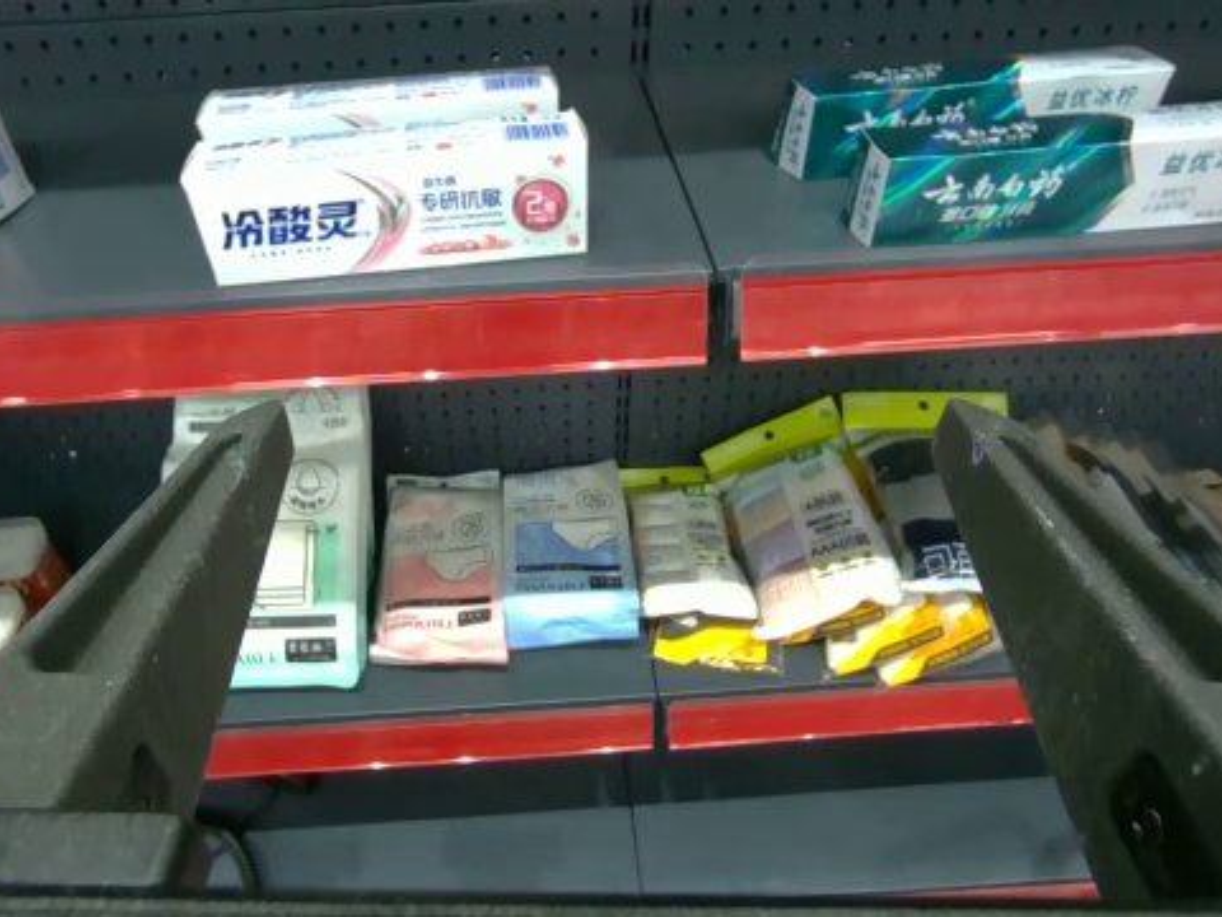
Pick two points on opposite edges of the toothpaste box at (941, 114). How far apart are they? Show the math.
Actual size ≈ 22.4 cm
Edges: (777, 129), (1163, 95)
Apparent size = √((1163 − 777)² + (129 − 95)²) = 387 px
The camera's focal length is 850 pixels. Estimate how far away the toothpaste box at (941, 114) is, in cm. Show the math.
Depth = focal length × actual size / apparent size = 850 × 22.4 / 387 = 49.2 cm
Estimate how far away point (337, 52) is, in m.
0.614
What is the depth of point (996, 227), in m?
0.422
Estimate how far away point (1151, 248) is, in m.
0.422
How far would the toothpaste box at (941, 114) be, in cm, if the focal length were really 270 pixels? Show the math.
Depth = focal length × actual size / apparent size = 270 × 22.4 / 387 = 15.6 cm
